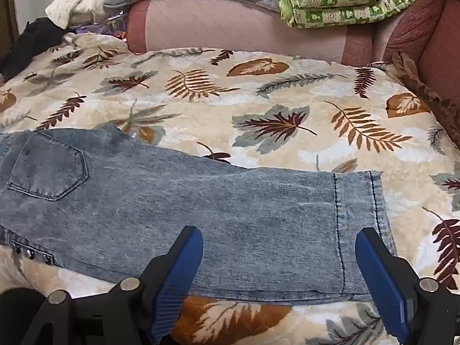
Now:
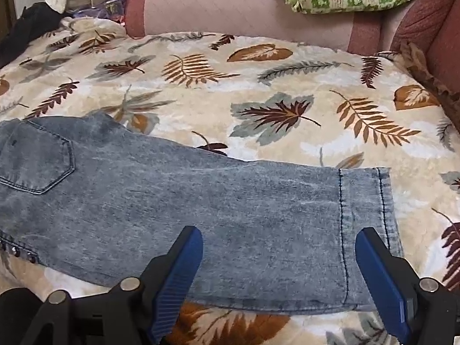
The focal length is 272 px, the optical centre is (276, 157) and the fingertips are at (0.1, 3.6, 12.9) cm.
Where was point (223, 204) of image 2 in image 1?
[228, 207]
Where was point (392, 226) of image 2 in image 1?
[384, 223]
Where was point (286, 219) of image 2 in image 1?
[286, 218]
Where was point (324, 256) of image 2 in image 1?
[322, 251]
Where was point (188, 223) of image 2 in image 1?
[195, 224]
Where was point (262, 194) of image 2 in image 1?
[264, 197]
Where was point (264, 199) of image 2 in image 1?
[266, 201]
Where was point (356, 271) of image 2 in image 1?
[353, 265]
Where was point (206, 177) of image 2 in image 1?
[212, 183]
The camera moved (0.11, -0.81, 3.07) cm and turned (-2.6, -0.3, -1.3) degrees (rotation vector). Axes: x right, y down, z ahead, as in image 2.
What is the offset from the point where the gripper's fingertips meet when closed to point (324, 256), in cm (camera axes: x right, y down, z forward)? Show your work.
Same point in image 1: (322, 251)
Lens distortion: small
Corrected for the turn = (322, 251) rotated by (2.6, 0.3, 1.3) degrees = (321, 238)
Disparity in y = 238 - 256 = -18 px
Pixels from centre = 238 - 157 = 81 px
Depth = (focal length · move down - pixels from centre · move ahead) / disparity = (272 · (-0.81) - 81 · 3.07) / (-18) = (-220.32 - 248.67) / (-18) = -468.99 / (-18) = 26.1 cm
Right of the camera ≈ 4.9 cm
Down from the camera ≈ 10.1 cm
From the fingertips = (right, down, depth) - fingertips = (4.9, 10.1, 26.1) - (0.1, 3.6, 12.9) = (4.8, 6.5, 13.2) cm
If I closed now, would that point be between the fingertips? no
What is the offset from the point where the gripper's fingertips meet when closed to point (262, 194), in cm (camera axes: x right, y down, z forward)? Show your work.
Same point in image 1: (264, 197)
Lens distortion: small
Corrected for the turn = (264, 197) rotated by (2.6, 0.3, 1.3) degrees = (265, 184)
Disparity in y = 184 - 194 = -10 px
Pixels from centre = 184 - 157 = 27 px
Depth = (focal length · move down - pixels from centre · move ahead) / disparity = (272 · (-0.81) - 27 · 3.07) / (-10) = (-220.32 - 82.89) / (-10) = -303.21 / (-10) = 30.3 cm
Right of the camera = (x - centre x) · depth / focal length = (262 - 276) · 30.3 / 272 = -1.6 cm
Down from the camera = (y - centre y) · depth / focal length = (194 - 157) · 30.3 / 272 = 4.1 cm
From the fingertips = (right, down, depth) - fingertips = (-1.6, 4.1, 30.3) - (0.1, 3.6, 12.9) = (-1.7, 0.5, 17.4) cm
If I closed now, would that point be between the fingertips? no
